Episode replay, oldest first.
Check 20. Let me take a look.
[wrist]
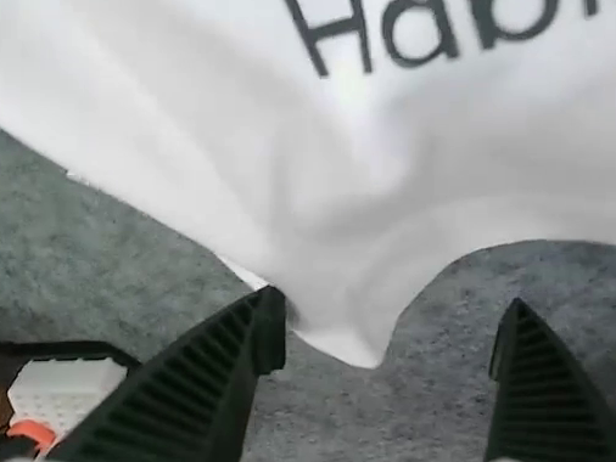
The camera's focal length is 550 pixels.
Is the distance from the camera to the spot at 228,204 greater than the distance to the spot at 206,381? Yep
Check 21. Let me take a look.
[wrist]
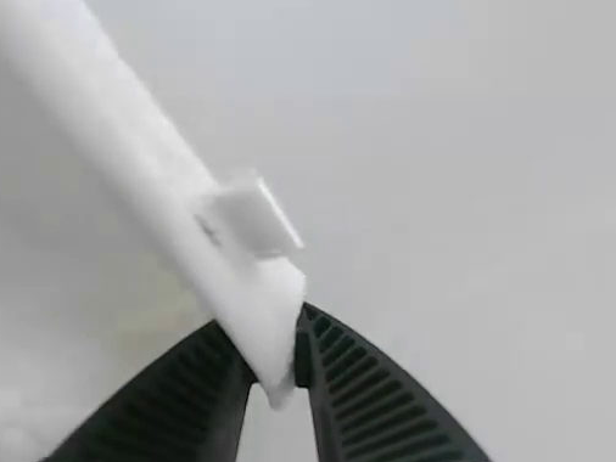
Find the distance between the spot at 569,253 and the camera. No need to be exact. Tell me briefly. About 39 centimeters from the camera.
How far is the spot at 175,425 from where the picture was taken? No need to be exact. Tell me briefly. It's roughly 9 centimeters from the lens.
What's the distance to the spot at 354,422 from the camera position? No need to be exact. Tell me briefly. I'd say 9 centimeters.
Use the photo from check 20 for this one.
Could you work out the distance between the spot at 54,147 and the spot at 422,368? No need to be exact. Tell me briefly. They're about 14 centimeters apart.
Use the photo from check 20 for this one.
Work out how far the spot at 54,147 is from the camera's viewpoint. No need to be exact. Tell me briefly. Approximately 15 centimeters.
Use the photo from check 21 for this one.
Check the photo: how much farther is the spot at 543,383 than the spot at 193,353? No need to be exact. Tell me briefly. 30 centimeters, approximately.
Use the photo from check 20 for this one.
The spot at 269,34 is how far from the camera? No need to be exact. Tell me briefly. 12 centimeters or so.
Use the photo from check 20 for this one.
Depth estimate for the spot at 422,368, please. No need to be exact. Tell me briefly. Close to 20 centimeters.
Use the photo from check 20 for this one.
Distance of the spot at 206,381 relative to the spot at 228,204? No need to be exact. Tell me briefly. roughly 7 centimeters
